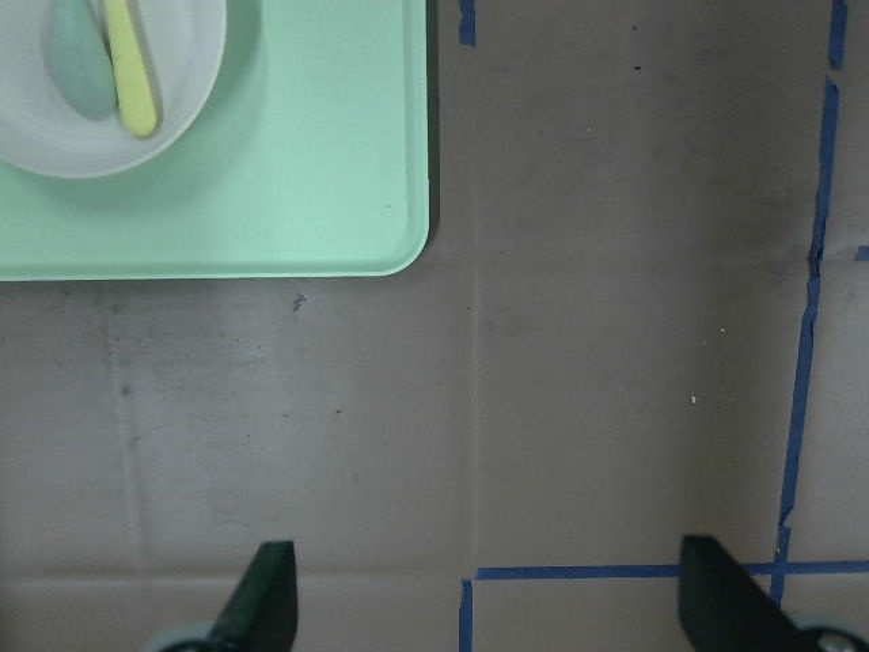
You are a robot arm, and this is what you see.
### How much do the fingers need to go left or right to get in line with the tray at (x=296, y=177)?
4.2 in to the left.

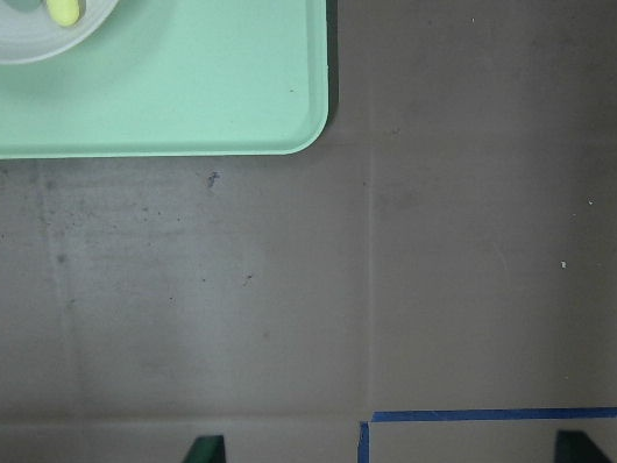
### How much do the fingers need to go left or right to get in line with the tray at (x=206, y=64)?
4.5 in to the left.

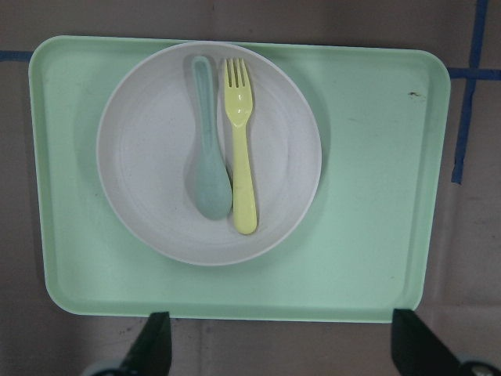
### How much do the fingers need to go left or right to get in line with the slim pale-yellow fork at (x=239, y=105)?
1.0 in to the left.

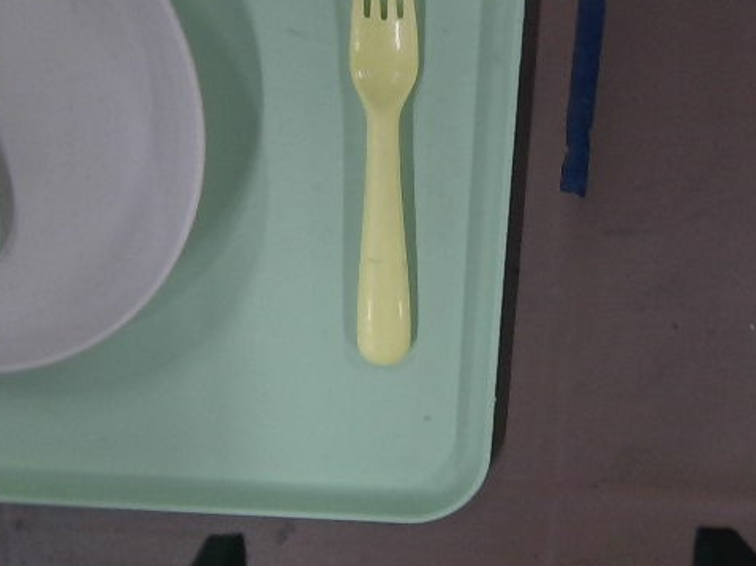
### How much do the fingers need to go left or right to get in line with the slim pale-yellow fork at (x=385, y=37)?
0.9 in to the left.

